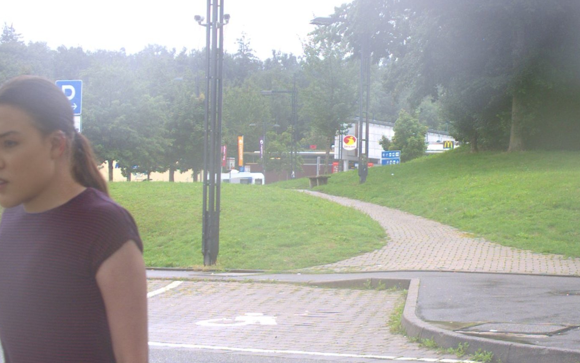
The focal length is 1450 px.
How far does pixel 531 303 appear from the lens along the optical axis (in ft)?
52.3

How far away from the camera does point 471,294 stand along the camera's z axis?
1678 centimetres

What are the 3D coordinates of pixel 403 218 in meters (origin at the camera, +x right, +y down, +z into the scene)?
(2.48, 0.80, 31.67)

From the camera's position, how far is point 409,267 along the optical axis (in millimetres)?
21555

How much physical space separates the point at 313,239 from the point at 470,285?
7.28 meters

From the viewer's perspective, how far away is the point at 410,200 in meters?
37.3

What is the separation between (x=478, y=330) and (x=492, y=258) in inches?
364

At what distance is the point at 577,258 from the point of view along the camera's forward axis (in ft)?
72.2

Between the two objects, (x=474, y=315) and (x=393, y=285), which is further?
(x=393, y=285)

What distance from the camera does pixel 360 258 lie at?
2352 cm

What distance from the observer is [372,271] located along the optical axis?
21.4 meters

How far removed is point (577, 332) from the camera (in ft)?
42.3

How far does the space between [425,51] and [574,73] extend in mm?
5500

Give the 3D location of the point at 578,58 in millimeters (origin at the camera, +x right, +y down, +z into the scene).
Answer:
(9348, -3960, 46773)

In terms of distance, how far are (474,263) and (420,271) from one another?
1436 millimetres

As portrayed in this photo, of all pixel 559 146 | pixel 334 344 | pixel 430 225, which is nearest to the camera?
pixel 334 344

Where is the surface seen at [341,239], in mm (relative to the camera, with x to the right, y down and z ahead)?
(890, 1004, 25124)

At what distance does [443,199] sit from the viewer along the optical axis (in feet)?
118

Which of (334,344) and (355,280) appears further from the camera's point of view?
(355,280)

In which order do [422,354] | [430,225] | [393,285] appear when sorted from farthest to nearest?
[430,225] > [393,285] > [422,354]

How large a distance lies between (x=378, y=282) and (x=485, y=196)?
15.2 m

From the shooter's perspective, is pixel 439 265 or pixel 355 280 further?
pixel 439 265

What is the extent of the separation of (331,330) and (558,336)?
9.27ft
